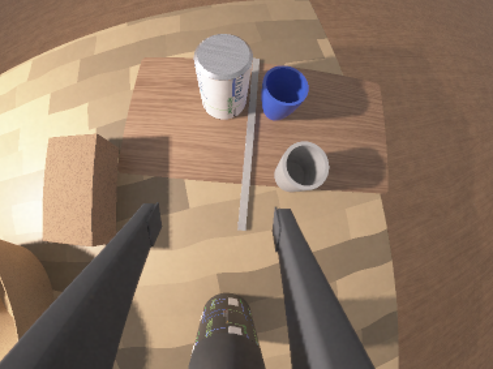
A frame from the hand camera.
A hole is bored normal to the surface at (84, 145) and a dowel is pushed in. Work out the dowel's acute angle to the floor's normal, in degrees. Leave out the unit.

0

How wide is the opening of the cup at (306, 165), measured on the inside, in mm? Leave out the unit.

48

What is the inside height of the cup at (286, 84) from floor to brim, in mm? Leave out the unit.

77

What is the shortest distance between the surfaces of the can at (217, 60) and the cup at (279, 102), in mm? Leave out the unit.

17

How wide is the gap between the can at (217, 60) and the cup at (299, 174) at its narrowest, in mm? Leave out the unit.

89

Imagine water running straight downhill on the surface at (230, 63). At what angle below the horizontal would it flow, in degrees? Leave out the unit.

0

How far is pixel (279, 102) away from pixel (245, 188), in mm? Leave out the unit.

126

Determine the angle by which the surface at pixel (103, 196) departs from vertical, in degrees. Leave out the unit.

0

